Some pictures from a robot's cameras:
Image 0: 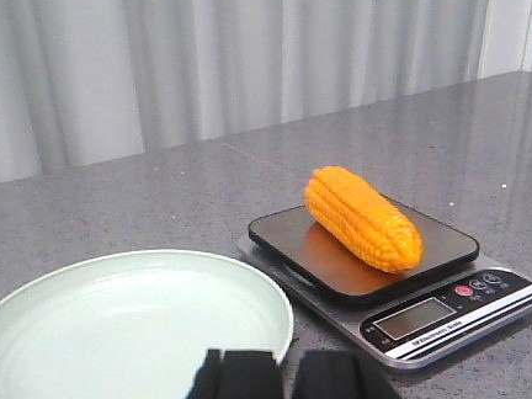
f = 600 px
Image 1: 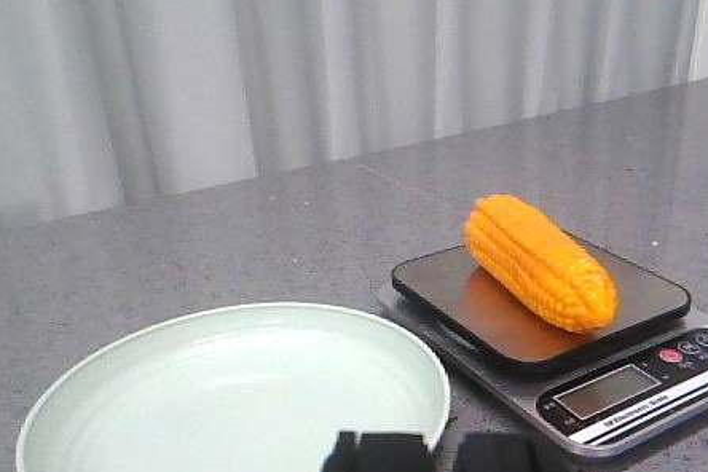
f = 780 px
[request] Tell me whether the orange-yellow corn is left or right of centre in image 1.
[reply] right
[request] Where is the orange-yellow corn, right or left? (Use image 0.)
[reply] right
